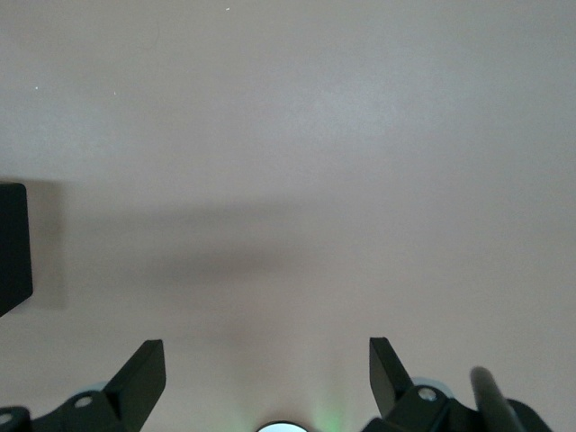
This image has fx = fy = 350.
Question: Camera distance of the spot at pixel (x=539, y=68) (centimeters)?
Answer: 56.2 centimeters.

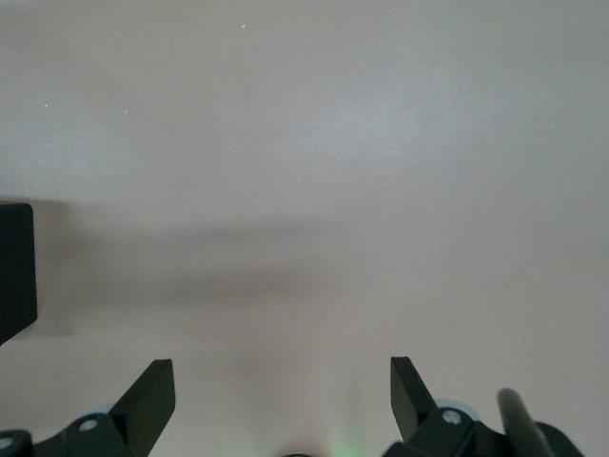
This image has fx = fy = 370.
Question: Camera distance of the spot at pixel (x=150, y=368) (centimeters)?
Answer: 15.1 centimeters.

